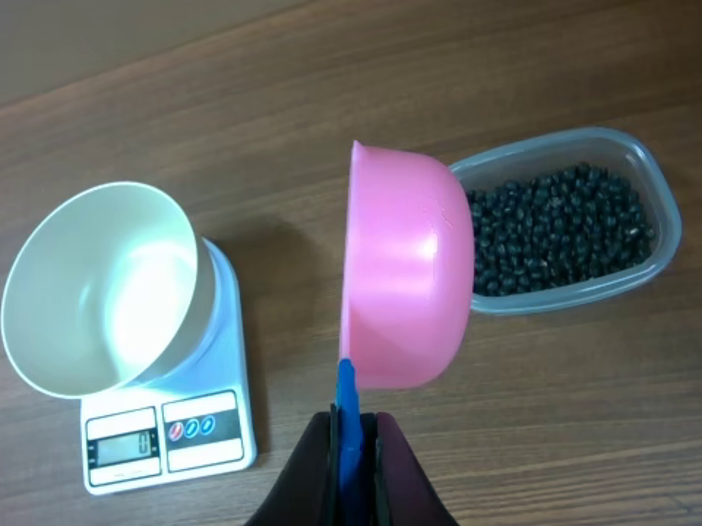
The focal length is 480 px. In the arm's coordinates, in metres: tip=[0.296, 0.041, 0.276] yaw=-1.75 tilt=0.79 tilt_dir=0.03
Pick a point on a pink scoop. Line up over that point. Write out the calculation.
Pink scoop: pixel (397, 269)
Going straight down, the gripper lands at: (432, 433)
Error right in the image: about 0.009 m (measured parallel to the ground, though from here the point appears left of the landing spot)
Error up in the image: about 0.036 m
Image right, in the arm's axes = (cos(yaw), sin(yaw)) = (cos(-1.75), sin(-1.75)) = (-0.178, -0.984)
Image up, in the arm's axes = (-sin(yaw), cos(yaw)) = (0.984, -0.178)
Move = error right * image right + error up * image up = 0.009 * (-0.178, -0.984) + 0.036 * (0.984, -0.178) = (0.034, -0.015) m
Goal = tip + move = (0.296, 0.041) + (0.034, -0.015) = (0.330, 0.026) m
Distance to move = sqrt(0.034^2 + (-0.015)^2) = 0.037 m
Lined up before the move (within 0.02 m)? 0.037 >= 0.02, so no
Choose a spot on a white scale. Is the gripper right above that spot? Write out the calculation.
White scale: pixel (165, 430)
Going straight down, the gripper lands at: (432, 433)
Error right in the image: about -0.216 m
Error up in the image: about -0.001 m
Image right, in the arm's axes = (cos(yaw), sin(yaw)) = (cos(-1.75), sin(-1.75)) = (-0.178, -0.984)
Image up, in the arm's axes = (-sin(yaw), cos(yaw)) = (0.984, -0.178)
Move = error right * image right + error up * image up = -0.216 * (-0.178, -0.984) + (-0.001) * (0.984, -0.178) = (0.037, 0.213) m
Goal = tip + move = (0.296, 0.041) + (0.037, 0.213) = (0.333, 0.254) m
Distance to move = sqrt(0.037^2 + 0.213^2) = 0.216 m
Lined up (within 0.02 m)? 0.216 >= 0.02, so no
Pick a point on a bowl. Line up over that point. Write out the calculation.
Bowl: pixel (516, 161)
Going straight down, the gripper lands at: (432, 433)
Error right in the image: about 0.073 m
Error up in the image: about 0.191 m
Image right, in the arm's axes = (cos(yaw), sin(yaw)) = (cos(-1.75), sin(-1.75)) = (-0.178, -0.984)
Image up, in the arm's axes = (-sin(yaw), cos(yaw)) = (0.984, -0.178)
Move = error right * image right + error up * image up = 0.073 * (-0.178, -0.984) + 0.191 * (0.984, -0.178) = (0.175, -0.106) m
Goal = tip + move = (0.296, 0.041) + (0.175, -0.106) = (0.471, -0.065) m
Distance to move = sqrt(0.175^2 + (-0.106)^2) = 0.205 m
Lined up before the move (within 0.02 m)? 0.205 >= 0.02, so no
